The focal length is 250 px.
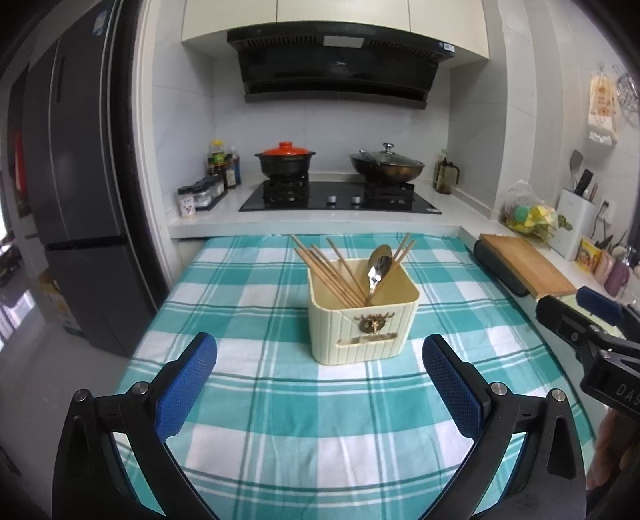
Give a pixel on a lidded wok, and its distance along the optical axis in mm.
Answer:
(385, 167), 823 mm

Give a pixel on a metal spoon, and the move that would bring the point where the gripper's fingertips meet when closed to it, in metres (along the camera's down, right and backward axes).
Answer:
[378, 268], offset (-0.029, 0.101, -0.272)

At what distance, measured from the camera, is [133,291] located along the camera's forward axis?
0.80 metres

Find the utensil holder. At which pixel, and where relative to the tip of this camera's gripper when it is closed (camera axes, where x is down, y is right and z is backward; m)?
[361,315], offset (0.032, 0.058, -0.188)

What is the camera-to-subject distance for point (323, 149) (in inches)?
45.26

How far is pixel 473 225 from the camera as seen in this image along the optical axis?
760 millimetres

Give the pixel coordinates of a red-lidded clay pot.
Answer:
(285, 160)

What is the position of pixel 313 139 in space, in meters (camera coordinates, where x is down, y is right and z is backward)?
(-0.628, -0.020, -1.121)

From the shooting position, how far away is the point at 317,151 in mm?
1155

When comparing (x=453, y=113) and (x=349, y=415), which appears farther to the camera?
(x=453, y=113)

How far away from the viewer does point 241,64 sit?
74.8cm

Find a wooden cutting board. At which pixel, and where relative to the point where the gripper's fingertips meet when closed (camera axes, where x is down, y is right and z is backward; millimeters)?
(529, 263), offset (-39, 582, -366)

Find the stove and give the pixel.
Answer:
(340, 196)

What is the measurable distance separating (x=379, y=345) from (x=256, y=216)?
580 mm

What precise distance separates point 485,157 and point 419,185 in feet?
1.47

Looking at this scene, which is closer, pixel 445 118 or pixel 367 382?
pixel 367 382

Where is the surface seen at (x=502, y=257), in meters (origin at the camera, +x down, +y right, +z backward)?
(-0.020, 0.499, -0.533)

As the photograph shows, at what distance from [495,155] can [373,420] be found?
3.351 feet

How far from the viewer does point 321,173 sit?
1.21m

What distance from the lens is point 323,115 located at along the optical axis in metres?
1.06

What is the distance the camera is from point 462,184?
40.03 inches

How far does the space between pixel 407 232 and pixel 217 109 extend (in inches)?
42.72

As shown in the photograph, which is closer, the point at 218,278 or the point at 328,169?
the point at 218,278
